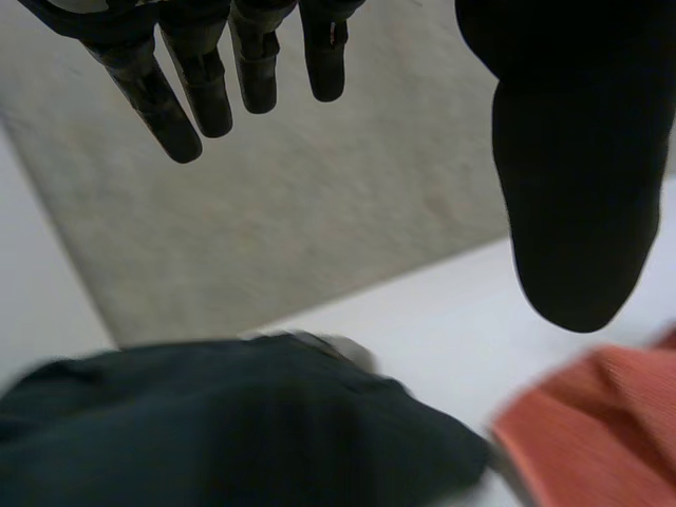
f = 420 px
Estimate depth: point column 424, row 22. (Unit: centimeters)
65.0 cm from the camera.
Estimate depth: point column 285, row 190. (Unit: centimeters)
67.8 cm from the camera.
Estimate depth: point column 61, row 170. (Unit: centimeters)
60.8 cm from the camera.
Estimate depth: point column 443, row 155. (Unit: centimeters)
71.5 cm from the camera.
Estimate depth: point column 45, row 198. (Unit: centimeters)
60.9 cm from the camera.
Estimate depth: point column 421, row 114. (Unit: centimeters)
68.9 cm from the camera.
